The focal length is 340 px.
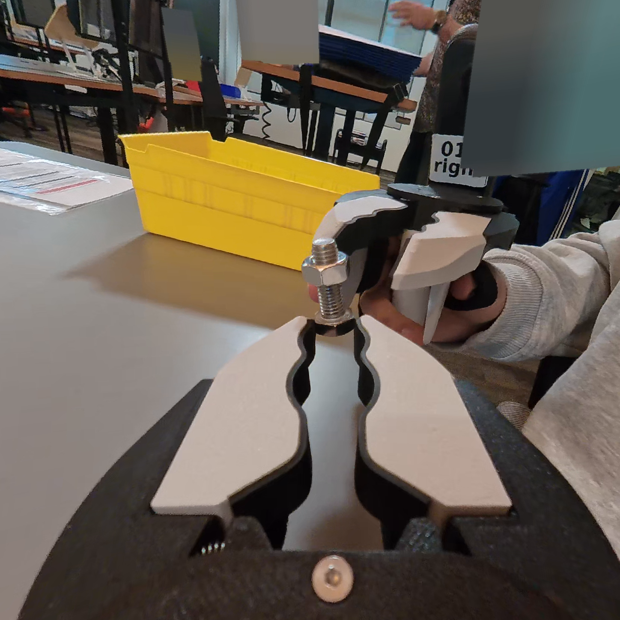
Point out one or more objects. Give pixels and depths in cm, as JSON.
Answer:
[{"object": "upright silver threaded bolt", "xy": [327, 284], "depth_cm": 12.7}, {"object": "grey table", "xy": [61, 311], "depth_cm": 29.8}, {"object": "yellow plastic bin", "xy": [239, 204], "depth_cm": 41.1}]

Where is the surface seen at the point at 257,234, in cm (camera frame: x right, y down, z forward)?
(-5.9, -8.6, 42.7)

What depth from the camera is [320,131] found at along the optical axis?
1661 millimetres

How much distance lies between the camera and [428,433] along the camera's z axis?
0.074m

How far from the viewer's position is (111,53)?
8.805ft

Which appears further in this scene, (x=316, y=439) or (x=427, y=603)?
(x=316, y=439)

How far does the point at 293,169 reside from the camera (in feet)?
1.875

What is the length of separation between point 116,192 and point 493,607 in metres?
0.666

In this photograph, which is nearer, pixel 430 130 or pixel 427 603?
pixel 427 603

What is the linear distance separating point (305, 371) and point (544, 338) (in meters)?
0.301

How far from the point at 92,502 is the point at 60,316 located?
275mm

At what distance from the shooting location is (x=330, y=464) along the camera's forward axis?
203mm

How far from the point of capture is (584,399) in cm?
21.1

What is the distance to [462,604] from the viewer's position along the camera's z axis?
4.2 centimetres

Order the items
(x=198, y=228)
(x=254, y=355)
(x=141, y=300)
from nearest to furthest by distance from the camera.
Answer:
(x=254, y=355), (x=141, y=300), (x=198, y=228)

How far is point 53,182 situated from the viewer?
22.47 inches

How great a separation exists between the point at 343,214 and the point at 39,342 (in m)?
0.238

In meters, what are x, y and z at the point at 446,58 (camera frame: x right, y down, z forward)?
(0.078, -0.140, 0.204)
